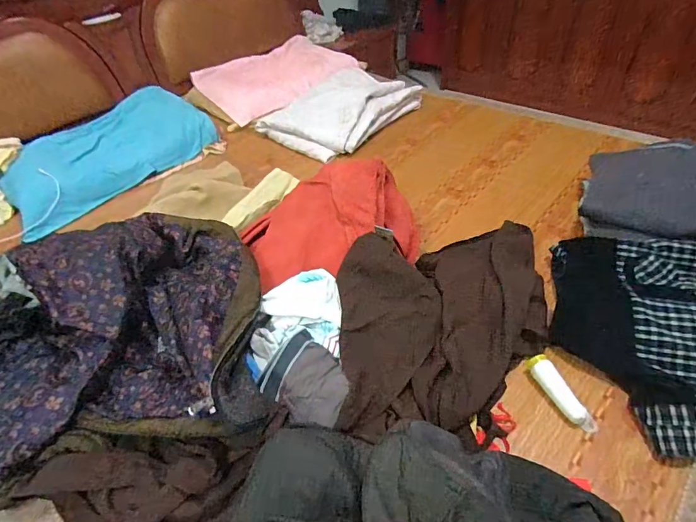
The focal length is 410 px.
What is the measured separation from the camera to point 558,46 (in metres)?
2.044

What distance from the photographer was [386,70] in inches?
82.20

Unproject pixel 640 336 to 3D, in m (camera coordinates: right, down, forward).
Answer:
(0.505, 0.131, 0.707)

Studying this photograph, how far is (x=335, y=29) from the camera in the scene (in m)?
2.059

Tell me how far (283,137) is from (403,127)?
427mm

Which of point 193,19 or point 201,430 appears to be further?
point 193,19

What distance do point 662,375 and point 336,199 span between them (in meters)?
0.681

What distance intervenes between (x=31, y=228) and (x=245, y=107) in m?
0.868

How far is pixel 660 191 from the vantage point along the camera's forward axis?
88.9 centimetres

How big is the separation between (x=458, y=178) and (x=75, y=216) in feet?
3.766

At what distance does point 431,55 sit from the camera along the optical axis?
2.530 metres

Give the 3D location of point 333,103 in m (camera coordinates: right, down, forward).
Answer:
(-0.049, -0.546, 1.416)

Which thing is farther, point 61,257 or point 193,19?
point 193,19

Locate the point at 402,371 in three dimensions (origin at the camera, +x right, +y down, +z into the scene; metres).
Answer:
(0.091, 0.184, 0.680)

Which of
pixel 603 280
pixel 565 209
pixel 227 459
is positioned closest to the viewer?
pixel 227 459

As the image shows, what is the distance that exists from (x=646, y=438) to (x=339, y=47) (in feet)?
6.202

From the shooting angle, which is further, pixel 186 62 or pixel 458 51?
pixel 458 51

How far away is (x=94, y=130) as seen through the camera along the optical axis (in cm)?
143.3

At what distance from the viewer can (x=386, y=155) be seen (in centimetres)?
133.0

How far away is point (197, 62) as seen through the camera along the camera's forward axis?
1755 millimetres

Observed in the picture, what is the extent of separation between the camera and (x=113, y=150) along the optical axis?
4.511 feet

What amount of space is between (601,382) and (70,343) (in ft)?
3.056

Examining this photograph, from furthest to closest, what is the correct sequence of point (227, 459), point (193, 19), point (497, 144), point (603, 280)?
point (193, 19) → point (497, 144) → point (603, 280) → point (227, 459)
